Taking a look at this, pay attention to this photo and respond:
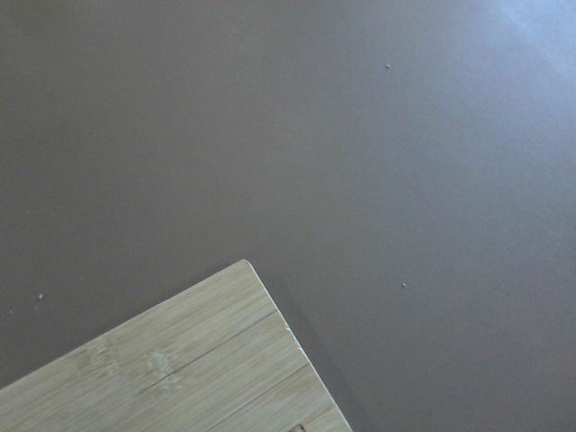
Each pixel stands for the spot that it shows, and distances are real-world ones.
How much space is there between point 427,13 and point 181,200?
0.866ft

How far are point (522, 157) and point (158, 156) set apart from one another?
0.837ft

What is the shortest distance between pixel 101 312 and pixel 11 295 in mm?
47

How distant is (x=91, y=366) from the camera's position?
194 millimetres

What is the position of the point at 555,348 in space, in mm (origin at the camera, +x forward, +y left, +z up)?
(250, -160, -78)

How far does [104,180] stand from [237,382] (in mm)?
142

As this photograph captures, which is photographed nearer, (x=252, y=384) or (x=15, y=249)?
(x=252, y=384)

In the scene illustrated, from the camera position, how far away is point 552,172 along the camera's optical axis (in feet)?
0.994

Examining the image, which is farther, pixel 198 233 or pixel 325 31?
pixel 325 31

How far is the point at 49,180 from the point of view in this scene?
24.6 centimetres

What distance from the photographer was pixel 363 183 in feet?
0.908

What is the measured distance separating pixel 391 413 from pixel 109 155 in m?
0.221

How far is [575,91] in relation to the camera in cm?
34.1

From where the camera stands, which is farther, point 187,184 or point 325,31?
point 325,31

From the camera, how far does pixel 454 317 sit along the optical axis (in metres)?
0.249

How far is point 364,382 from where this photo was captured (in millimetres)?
226

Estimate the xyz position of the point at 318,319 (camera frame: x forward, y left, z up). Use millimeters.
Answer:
(236, -17, -57)

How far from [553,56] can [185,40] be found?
12.00 inches

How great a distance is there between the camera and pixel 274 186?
0.266m

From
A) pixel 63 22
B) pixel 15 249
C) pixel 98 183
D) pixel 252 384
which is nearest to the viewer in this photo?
pixel 252 384

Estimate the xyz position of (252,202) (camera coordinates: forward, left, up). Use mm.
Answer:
(260, 22, 10)

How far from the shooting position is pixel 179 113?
278 mm

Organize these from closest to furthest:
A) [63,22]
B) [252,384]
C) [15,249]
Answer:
[252,384] → [15,249] → [63,22]
